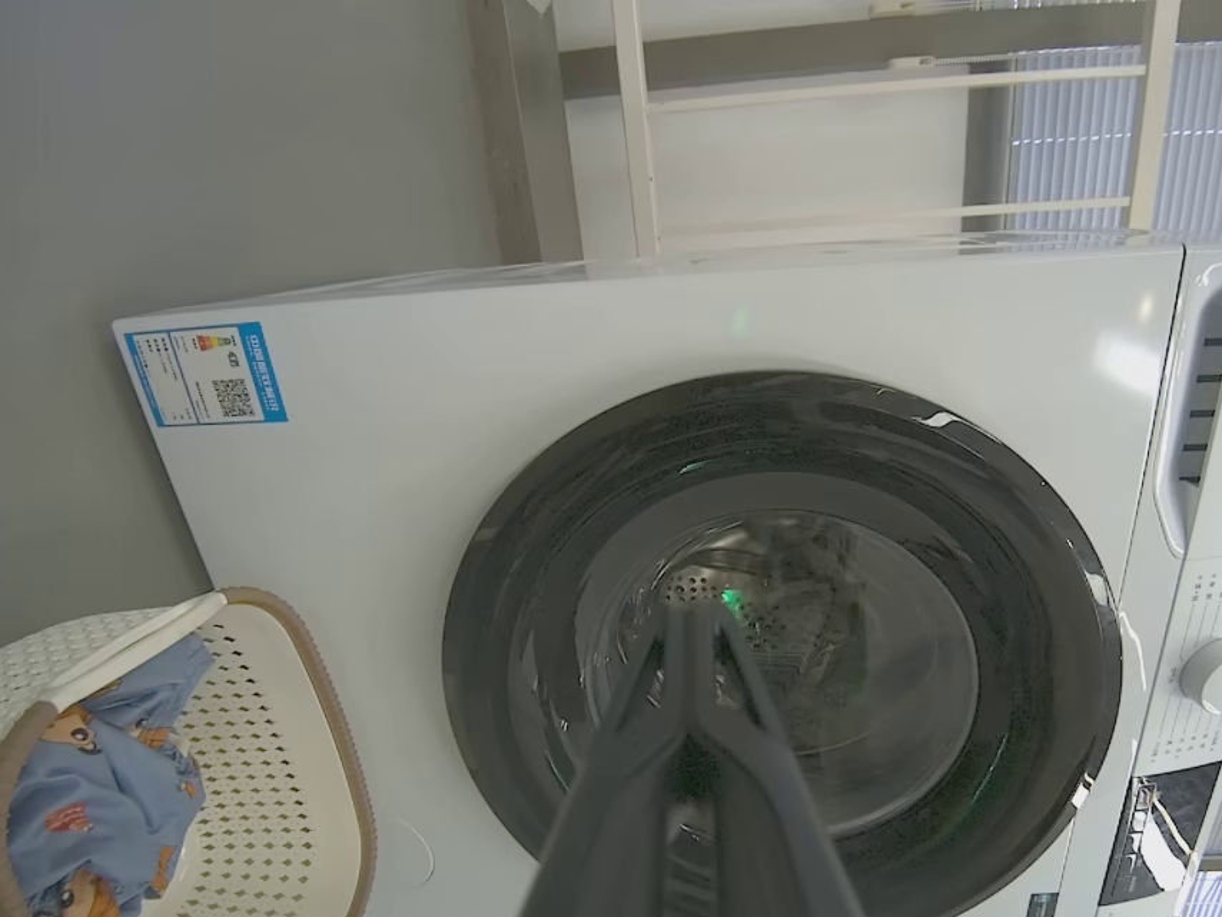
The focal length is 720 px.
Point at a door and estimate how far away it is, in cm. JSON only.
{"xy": [1025, 628], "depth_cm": 45.3}
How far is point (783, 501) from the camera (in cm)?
44.5
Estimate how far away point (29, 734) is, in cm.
30.4
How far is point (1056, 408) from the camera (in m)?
0.404
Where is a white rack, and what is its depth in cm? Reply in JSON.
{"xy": [902, 90], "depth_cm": 89.1}
